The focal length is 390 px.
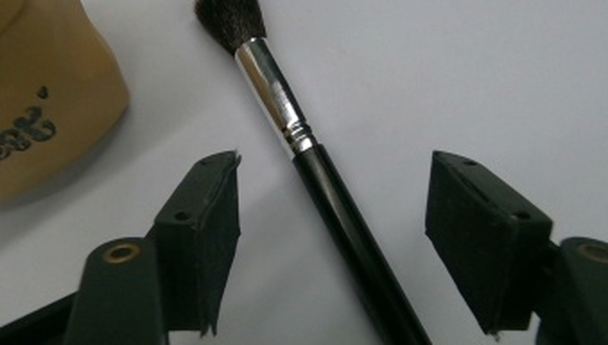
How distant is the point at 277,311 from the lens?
124 millimetres

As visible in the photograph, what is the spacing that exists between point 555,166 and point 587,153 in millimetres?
13

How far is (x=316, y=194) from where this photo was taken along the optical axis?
12.6 cm

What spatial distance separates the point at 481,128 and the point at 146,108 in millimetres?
124

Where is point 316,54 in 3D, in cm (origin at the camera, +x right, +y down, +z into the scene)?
(0.5, -4.6, 15.0)

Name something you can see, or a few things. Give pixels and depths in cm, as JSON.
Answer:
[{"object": "brush", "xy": [321, 176], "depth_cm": 12.6}]

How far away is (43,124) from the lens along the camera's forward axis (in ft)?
0.357

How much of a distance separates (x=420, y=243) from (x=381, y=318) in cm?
2.9

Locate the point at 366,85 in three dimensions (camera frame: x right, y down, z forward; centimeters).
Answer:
(2.3, -3.3, 14.6)

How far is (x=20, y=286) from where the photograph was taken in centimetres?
12.6

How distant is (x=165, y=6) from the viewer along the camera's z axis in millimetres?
156

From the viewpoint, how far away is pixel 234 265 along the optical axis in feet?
0.420

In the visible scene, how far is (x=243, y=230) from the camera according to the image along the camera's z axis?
13.1 centimetres

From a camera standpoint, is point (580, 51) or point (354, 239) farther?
point (580, 51)

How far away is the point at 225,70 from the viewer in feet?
0.486

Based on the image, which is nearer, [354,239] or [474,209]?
[474,209]

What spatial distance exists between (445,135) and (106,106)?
4.62 inches

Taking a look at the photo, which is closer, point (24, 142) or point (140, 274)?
point (140, 274)
